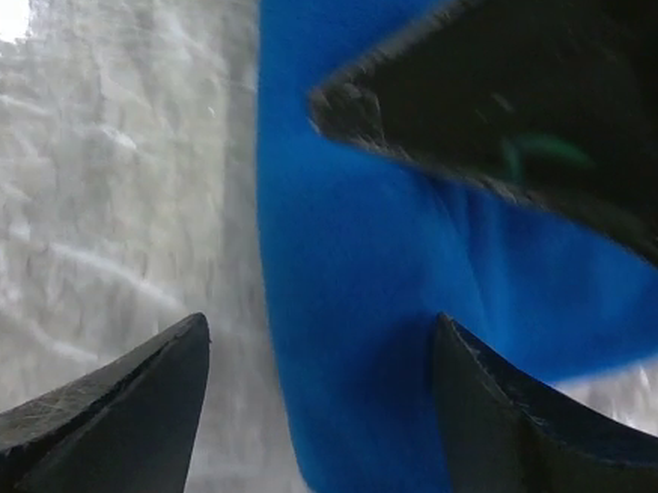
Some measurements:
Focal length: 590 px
Input: What is the depth value of the cloth at (319, 352) in cm? Number only.
Output: 15.5
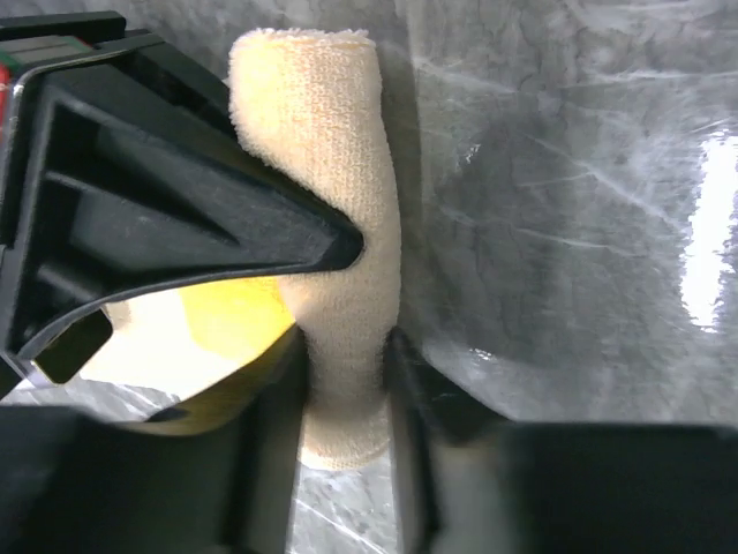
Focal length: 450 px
Input: What is the depth value of the yellow towel at (329, 139) in cm? Number only.
Output: 11.3
